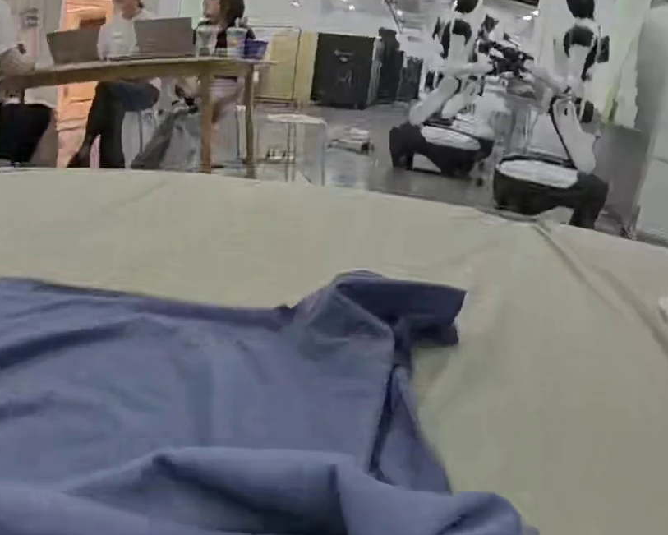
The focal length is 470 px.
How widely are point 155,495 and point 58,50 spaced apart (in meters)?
2.548

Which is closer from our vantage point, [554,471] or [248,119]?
[554,471]

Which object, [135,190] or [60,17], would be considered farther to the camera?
[60,17]

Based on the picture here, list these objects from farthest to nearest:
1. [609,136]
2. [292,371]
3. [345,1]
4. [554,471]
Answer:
[345,1], [609,136], [292,371], [554,471]

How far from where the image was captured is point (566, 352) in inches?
17.30

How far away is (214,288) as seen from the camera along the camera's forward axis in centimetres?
51.4

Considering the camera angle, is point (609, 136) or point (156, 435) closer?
point (156, 435)

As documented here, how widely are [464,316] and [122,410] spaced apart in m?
0.354

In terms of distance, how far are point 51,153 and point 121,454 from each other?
205.8cm

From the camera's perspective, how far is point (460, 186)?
3304mm

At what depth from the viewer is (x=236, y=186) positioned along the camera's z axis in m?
0.934

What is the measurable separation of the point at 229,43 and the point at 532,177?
1.814m

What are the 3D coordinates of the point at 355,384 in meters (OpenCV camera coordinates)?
(0.015, 0.088, 0.348)

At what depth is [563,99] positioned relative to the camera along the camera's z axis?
247.1cm

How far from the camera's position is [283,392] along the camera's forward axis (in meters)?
0.352

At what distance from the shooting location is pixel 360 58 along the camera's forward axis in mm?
7339

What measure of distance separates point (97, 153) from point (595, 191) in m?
2.970

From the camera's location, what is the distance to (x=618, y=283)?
2.027 feet

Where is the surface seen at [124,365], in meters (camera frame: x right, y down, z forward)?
(-0.181, 0.077, 0.372)

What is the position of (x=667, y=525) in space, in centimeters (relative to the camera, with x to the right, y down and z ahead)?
(23.0, 17.6, 23.3)

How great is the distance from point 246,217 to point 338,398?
0.473m

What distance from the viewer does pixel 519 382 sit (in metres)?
0.386

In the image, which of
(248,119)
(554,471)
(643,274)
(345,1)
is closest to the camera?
(554,471)
